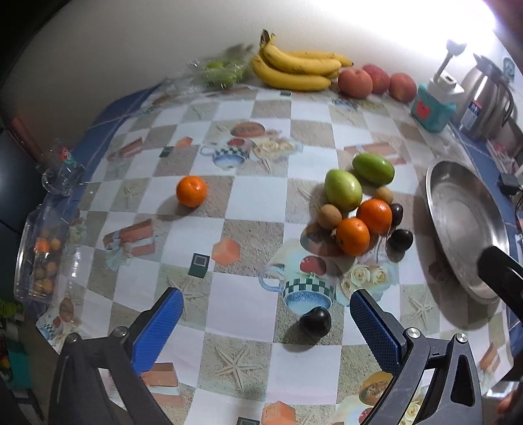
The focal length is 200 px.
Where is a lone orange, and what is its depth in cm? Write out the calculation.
Pixel: (192, 191)
Opposite edges: (184, 206), (199, 176)
Size in pixels = √((199 - 184)² + (206 - 176)²) = 34 px
Real size ≈ 3.7 cm
Distance = focal length · real size / size in pixels = 200 · 3.7 / 34 = 21.8 cm
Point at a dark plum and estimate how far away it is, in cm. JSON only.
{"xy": [315, 321], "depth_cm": 15.3}
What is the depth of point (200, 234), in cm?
21.6
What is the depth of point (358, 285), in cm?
18.3
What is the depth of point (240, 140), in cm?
27.4
